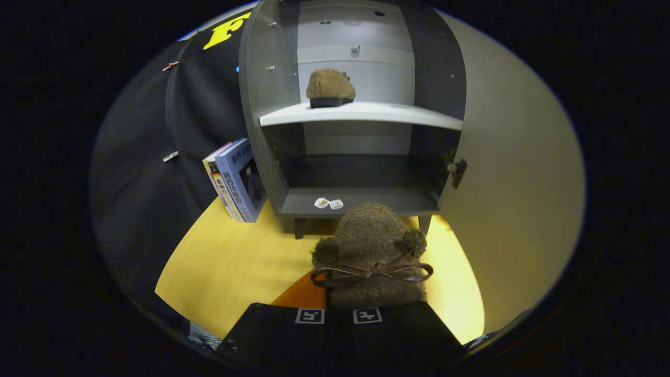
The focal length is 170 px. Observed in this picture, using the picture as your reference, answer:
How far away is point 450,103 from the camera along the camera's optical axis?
226 millimetres

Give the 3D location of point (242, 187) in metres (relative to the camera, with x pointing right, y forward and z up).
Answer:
(-0.262, 0.414, 0.024)

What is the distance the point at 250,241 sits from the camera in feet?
1.340

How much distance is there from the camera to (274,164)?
30.6 centimetres

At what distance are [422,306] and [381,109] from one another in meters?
0.279

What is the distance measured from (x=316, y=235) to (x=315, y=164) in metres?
0.234

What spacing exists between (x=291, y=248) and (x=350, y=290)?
342mm

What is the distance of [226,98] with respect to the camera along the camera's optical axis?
47.5cm

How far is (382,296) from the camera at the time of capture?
3.17 inches

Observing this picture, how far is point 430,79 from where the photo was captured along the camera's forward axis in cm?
26.8

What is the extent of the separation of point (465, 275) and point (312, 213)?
0.394 metres

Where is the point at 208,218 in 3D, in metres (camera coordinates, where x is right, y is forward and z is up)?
(-0.469, 0.478, -0.093)

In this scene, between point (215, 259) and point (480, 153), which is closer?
point (480, 153)

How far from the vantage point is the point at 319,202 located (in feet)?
1.148

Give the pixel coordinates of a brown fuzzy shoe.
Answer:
(373, 246)

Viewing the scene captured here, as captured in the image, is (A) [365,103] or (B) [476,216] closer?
(B) [476,216]

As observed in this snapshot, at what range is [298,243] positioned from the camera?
40.9 centimetres

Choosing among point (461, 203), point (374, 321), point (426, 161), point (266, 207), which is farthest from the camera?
point (266, 207)

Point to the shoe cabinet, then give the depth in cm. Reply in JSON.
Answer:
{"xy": [361, 199], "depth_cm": 35.7}

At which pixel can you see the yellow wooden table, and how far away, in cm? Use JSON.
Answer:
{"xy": [230, 262], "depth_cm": 34.3}
